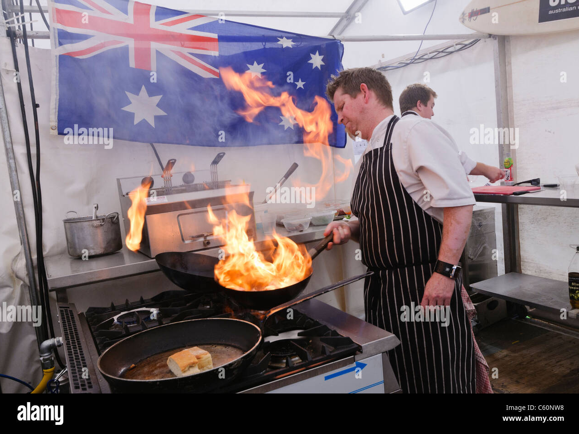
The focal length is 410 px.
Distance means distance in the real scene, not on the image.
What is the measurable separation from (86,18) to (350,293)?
2.62 meters

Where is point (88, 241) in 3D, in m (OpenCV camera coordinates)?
(-1.05, 0.13, 2.15)

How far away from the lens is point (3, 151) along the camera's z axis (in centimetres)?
220

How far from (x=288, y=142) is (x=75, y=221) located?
1.59m

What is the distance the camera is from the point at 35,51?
2.29m

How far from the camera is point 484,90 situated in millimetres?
4108

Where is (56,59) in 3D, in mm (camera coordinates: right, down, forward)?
(-1267, -858, 2234)

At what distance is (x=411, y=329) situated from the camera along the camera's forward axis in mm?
1803

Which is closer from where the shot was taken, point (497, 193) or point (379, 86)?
point (379, 86)

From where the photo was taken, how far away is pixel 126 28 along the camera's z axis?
243 cm

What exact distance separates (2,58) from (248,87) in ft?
4.70

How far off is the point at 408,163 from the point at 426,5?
374cm

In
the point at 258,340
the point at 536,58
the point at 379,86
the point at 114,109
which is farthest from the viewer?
the point at 536,58

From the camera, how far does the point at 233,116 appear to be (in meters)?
2.84

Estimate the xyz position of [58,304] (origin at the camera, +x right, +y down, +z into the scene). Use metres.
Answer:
(-1.06, 0.40, 1.89)

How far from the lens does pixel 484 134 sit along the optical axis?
4.19 meters

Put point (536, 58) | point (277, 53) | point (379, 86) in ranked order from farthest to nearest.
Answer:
point (536, 58) > point (277, 53) > point (379, 86)

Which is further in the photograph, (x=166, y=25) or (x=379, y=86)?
(x=166, y=25)

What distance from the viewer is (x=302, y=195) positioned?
130 inches

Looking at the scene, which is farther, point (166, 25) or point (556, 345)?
point (556, 345)

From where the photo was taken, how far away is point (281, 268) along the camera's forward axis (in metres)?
1.73

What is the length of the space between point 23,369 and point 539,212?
4.25m

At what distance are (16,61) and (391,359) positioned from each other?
2.48 meters
